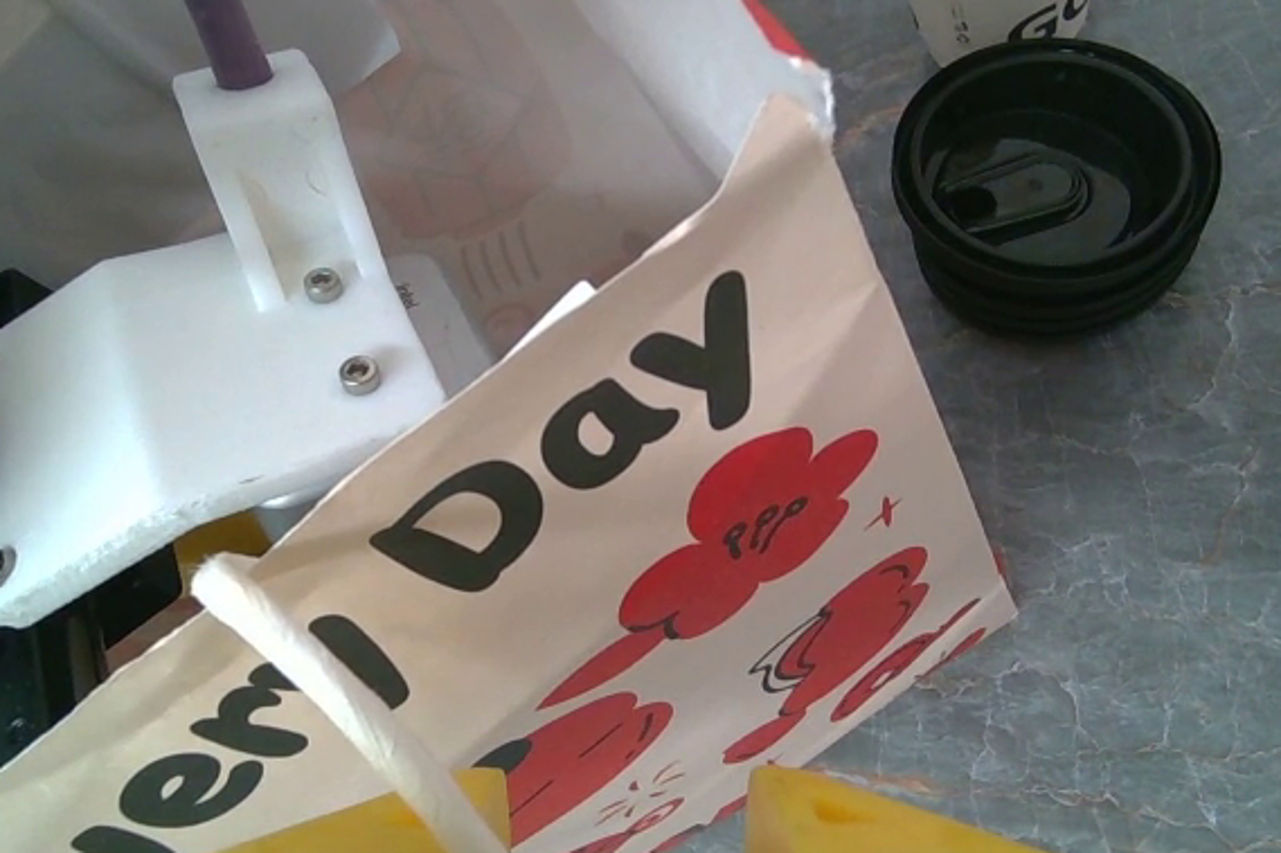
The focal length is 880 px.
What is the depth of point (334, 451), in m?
0.116
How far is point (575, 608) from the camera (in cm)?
11.9
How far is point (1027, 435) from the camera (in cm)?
30.2
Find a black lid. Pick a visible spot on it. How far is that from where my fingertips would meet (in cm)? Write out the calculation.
Where the fingertips would meet: pixel (627, 805), depth ≈ 9.3 cm
Black lid: pixel (1056, 167), depth ≈ 27.9 cm
Ahead = object depth - fingertip depth = 27.9 - 9.3 = 18.6 cm
Right of the fingertips ≈ 13.8 cm
Down from the fingertips ≈ -13.3 cm
Distance = √(ahead² + right² + down²) = √(18.6² + 13.8² + (-13.3)²) = 26.7 cm
